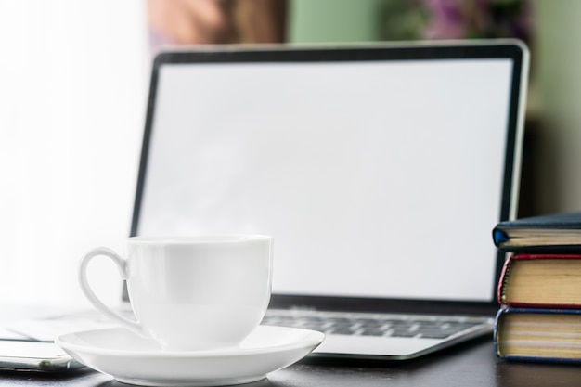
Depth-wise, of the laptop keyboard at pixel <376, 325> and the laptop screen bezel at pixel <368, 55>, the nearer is the laptop keyboard.
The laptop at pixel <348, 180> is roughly 12 inches across.
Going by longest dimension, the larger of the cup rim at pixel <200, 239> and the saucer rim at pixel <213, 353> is the saucer rim.
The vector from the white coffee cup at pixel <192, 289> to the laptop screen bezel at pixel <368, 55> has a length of 18 inches.
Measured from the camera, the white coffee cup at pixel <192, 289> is 30 inches away.
